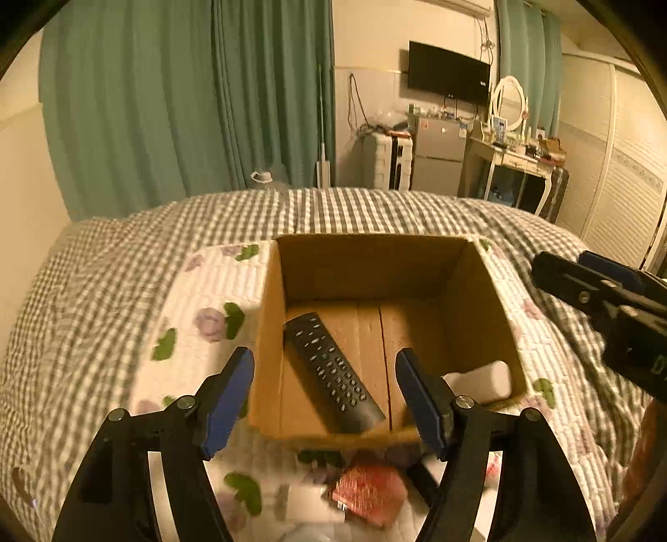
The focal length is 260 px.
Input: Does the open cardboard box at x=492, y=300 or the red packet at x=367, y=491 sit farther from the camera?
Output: The more distant is the open cardboard box.
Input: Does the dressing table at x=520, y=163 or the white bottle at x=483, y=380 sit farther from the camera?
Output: The more distant is the dressing table.
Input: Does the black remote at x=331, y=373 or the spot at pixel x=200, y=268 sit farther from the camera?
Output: The more distant is the spot at pixel x=200, y=268.
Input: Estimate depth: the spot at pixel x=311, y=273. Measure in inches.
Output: Roughly 11.4 in from the viewpoint.
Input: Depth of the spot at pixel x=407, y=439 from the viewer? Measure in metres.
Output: I'd say 0.148 m.
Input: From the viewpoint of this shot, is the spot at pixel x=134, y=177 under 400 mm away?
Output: no
